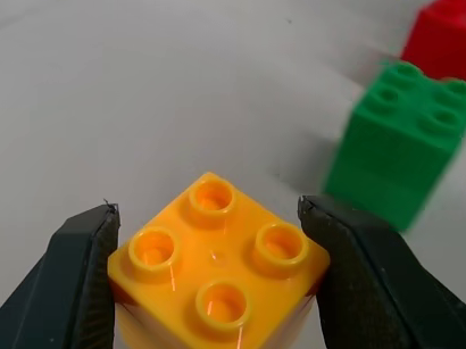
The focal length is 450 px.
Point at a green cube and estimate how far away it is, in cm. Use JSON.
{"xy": [409, 124], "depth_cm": 12.3}
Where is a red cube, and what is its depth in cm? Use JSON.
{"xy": [464, 32], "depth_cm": 15.8}
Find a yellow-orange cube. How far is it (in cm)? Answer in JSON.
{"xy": [217, 277], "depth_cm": 8.3}
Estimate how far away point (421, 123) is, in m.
0.12
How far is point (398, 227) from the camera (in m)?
0.14
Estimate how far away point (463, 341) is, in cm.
5.9
